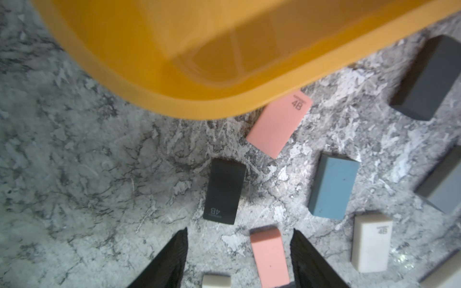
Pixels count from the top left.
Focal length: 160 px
[request] Find the left/right offset of the pink eraser near x=269, y=257 relative to the tips of the gripper.
a: left 2.7 centimeters b: right 2.7 centimeters
[reply] b
[request] how far is the pink eraser near x=269, y=257 in front of gripper along the direction its pointing
Give it in centimeters.
[reply] 1.5 centimeters
[request] how far ahead along the gripper direction is the black eraser near x=224, y=191
a: 1.4 centimeters b: 2.9 centimeters
[reply] b
[request] If I wanted my jaws lined up with the black eraser near x=224, y=191, how far would I slide sideways (centimeters)?
[reply] Left 0.8 centimeters
